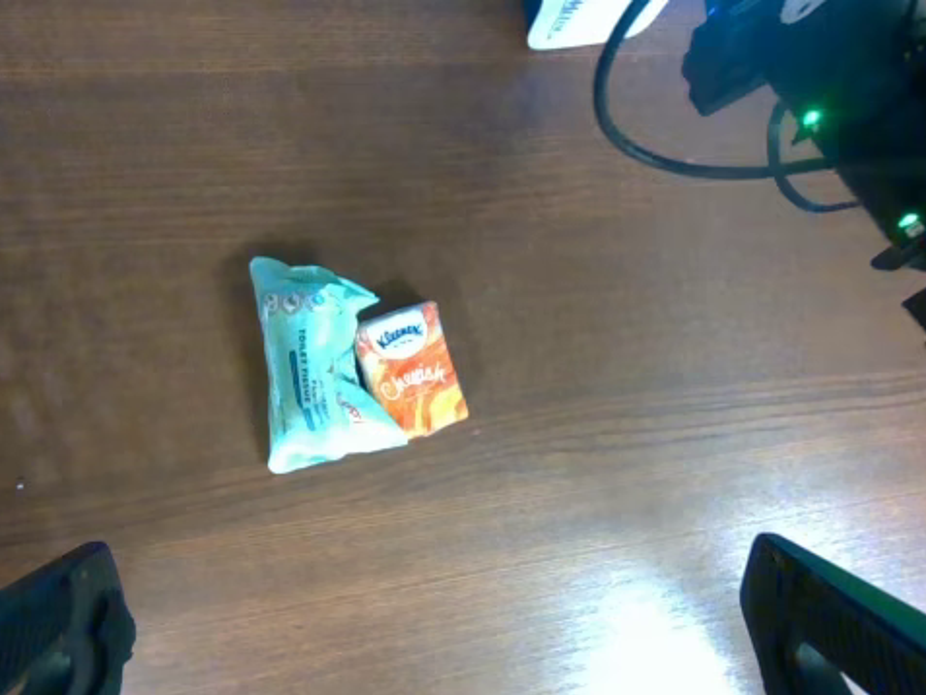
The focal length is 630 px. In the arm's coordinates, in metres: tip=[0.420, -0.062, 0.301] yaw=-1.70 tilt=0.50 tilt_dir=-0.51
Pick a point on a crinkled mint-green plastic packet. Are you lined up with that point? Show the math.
Crinkled mint-green plastic packet: at (329, 420)
Going straight down, the gripper lands at: (340, 411)
Gap right in the image ≈ -0.006 m
Gap up in the image ≈ -0.005 m
Image right, in the arm's axes = (cos(yaw), sin(yaw)) = (cos(-1.70), sin(-1.70)) = (-0.129, -0.992)
Image up, in the arm's axes = (-sin(yaw), cos(yaw)) = (0.992, -0.129)
Move = gap right × image right + gap up × image up = -0.006 × (-0.129, -0.992) + (-0.005) × (0.992, -0.129) = (-0.004, 0.007) m
Goal = tip + move = (0.420, -0.062) + (-0.004, 0.007) = (0.416, -0.055) m
Length of the move = √((-0.004)² + 0.007²) = 0.008 m
Lined up (within 0.02 m)? 0.008 < 0.02, so yes
